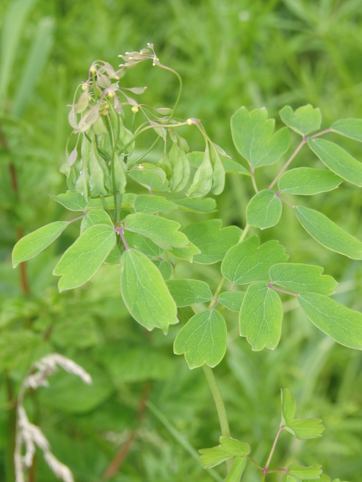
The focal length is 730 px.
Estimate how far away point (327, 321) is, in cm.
19.0
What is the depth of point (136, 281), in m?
0.18
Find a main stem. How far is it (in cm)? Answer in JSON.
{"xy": [218, 405], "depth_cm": 19.3}
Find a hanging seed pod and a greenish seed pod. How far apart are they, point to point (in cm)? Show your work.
Hanging seed pod: pixel (98, 173), depth ≈ 17.7 cm
Greenish seed pod: pixel (202, 177), depth ≈ 18.8 cm
Difference across the image ≈ 2.6 cm
Depth difference = 18.8 − 17.7 = 1.1 cm
Straight-line distance = √(difference across the image² + depth difference²) = √(2.6² + 1.1²) = 2.8 cm
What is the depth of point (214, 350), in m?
0.18
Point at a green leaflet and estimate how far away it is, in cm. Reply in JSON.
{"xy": [145, 292], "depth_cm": 17.5}
